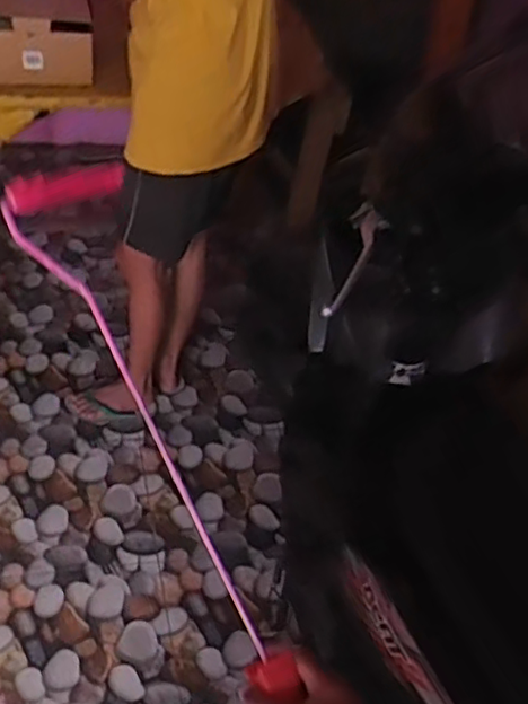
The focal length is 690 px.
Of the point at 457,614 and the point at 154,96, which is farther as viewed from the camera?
the point at 154,96

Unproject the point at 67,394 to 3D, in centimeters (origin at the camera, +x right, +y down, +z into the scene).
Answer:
(-59.5, 13.3, 202.6)

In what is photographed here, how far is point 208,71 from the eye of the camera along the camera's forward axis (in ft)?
4.843

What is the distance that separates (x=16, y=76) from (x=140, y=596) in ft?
4.054

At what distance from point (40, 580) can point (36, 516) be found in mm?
204

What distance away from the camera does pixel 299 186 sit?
2051mm

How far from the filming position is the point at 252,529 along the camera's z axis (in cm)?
174.4

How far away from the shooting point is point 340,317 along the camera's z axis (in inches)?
53.93

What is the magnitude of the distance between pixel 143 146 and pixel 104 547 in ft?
2.985

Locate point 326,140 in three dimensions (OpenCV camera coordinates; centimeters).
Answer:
(13.8, -49.9, 194.9)

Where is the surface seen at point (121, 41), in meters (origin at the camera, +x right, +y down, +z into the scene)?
(-0.322, -0.639, 1.642)

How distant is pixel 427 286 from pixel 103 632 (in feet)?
3.240

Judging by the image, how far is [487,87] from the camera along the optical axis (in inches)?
41.38

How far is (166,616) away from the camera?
152.7 cm

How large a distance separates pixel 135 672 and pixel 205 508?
51.1 cm

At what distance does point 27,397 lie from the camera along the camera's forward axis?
2.001 m

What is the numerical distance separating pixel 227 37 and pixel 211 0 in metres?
0.066

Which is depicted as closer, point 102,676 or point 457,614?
point 457,614

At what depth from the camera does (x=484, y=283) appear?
1.330 m

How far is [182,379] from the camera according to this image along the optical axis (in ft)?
7.019
